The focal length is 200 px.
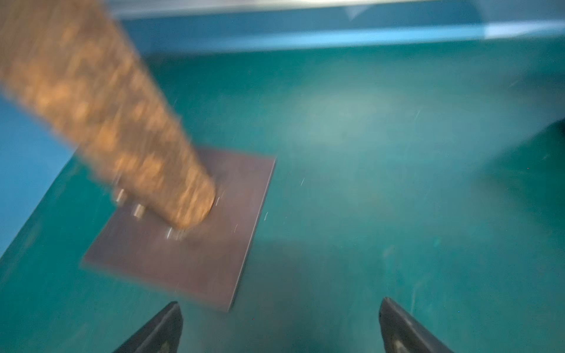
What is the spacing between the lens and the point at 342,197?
18.8 cm

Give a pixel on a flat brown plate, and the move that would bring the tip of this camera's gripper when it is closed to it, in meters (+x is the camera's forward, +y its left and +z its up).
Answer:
[183,259], offset (0.071, 0.081, -0.008)

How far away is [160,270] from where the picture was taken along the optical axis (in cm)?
16.3

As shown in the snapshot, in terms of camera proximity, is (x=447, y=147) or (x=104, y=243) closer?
(x=104, y=243)

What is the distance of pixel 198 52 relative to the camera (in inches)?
13.10

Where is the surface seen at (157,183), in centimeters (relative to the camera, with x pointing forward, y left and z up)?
(12.6, 7.8, 0.1)

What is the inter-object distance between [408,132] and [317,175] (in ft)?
0.39

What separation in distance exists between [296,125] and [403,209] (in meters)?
0.14

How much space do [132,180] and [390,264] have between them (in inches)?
7.45

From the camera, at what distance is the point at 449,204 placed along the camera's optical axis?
17.8cm

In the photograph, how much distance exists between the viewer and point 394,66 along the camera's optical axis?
28.7 centimetres

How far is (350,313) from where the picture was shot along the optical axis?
0.14 m

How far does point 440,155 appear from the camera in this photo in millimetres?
206

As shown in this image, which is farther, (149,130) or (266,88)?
(266,88)

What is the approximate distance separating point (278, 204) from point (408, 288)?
0.12 metres

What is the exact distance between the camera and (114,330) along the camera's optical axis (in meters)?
0.14

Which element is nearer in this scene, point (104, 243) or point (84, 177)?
point (104, 243)

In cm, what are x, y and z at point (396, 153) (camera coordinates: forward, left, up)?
(21.0, -12.5, 3.2)
